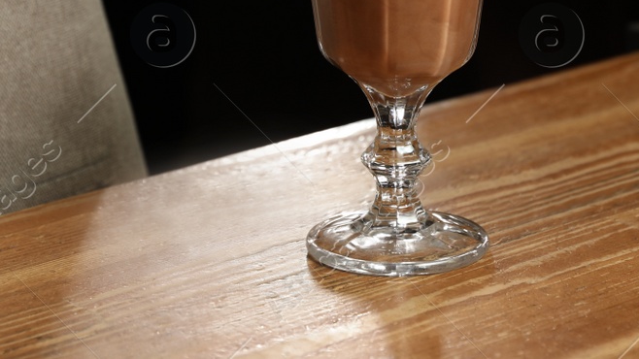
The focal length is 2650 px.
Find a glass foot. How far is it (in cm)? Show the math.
Location: (396, 244)
Opposite edges: (308, 244), (486, 244)
Apparent size = 486 - 308 = 178 px
Physical size ≈ 6.7 cm
Depth = focal length · physical size / apparent size = 2650 · 6.7 / 178 = 99.7 cm
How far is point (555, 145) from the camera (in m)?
1.109
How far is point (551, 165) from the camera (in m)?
1.086
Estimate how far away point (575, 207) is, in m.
1.041
